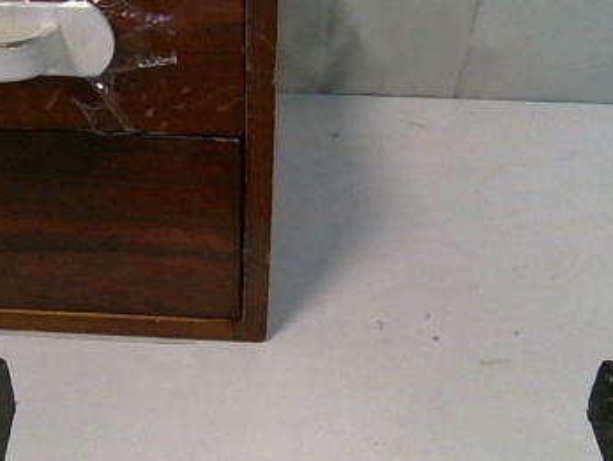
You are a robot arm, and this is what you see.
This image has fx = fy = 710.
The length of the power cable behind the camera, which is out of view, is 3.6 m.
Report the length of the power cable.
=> The power cable is 3.6 m long.
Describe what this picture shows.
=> A dark brown wooden drawer unit with a white handle taped to its front stands on a white surface, with dark gripper tips at the lower left and right edges.
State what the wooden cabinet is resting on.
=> The wooden cabinet is resting on a white surface.
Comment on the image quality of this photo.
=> The photo is somewhat soft and grainy, but the main objects are still clear.
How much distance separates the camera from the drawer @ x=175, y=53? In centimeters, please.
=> 27.9 cm
